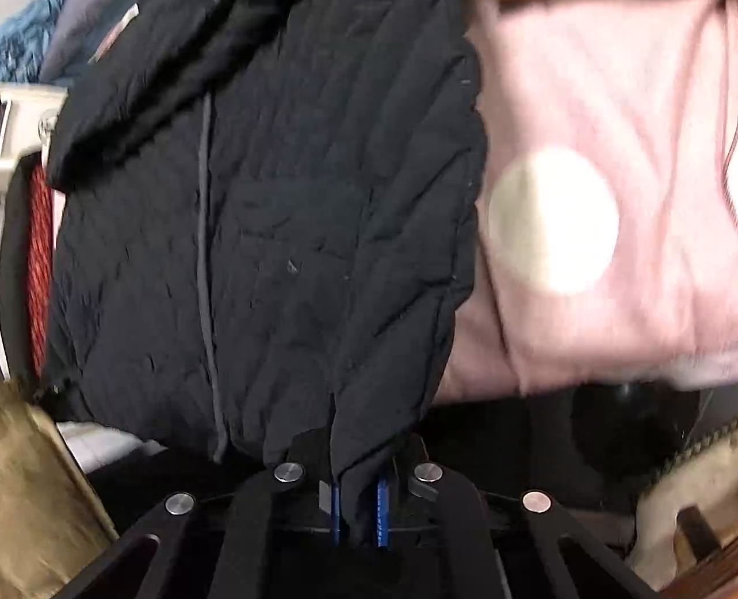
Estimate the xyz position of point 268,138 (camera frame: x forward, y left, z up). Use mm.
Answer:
(176, 54, 89)

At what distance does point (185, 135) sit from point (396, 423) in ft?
0.691

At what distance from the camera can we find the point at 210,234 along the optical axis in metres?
0.185

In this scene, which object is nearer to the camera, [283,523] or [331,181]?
[283,523]

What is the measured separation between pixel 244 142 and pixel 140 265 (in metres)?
0.104

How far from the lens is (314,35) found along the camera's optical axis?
16.0cm

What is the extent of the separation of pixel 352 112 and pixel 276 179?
2.04 inches

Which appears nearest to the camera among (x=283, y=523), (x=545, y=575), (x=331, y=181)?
(x=545, y=575)

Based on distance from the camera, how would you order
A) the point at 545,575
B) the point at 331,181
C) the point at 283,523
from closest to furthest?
the point at 545,575, the point at 283,523, the point at 331,181

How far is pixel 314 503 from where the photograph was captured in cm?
7.8

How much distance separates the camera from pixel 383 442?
0.295 ft

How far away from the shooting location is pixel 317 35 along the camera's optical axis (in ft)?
0.521

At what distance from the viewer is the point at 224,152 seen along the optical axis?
18.4 cm

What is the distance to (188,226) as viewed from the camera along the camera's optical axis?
191mm

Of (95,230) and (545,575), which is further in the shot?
(95,230)

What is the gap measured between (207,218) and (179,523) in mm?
169

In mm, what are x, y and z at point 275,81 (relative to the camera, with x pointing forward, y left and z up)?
(171, 51, 126)

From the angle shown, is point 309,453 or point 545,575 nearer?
point 545,575

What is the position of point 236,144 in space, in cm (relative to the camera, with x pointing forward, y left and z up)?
(18.2, 7.5, 9.1)

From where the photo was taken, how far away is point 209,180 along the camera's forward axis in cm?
18.7

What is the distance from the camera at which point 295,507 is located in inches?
3.00

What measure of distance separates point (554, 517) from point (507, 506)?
13 millimetres
